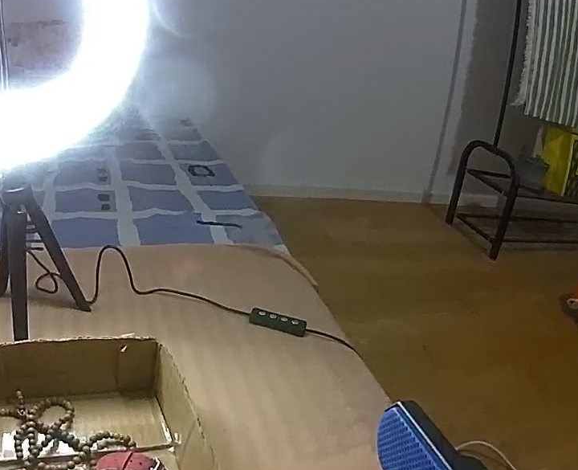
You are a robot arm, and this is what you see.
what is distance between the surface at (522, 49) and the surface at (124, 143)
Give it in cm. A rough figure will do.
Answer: around 160 cm
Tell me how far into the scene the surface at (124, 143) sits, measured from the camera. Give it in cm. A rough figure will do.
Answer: around 129 cm
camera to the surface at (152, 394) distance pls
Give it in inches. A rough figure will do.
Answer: around 17 in
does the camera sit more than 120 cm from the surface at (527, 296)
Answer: yes
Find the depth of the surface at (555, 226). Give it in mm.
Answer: around 2395 mm
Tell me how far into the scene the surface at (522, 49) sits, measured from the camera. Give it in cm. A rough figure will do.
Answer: around 177 cm
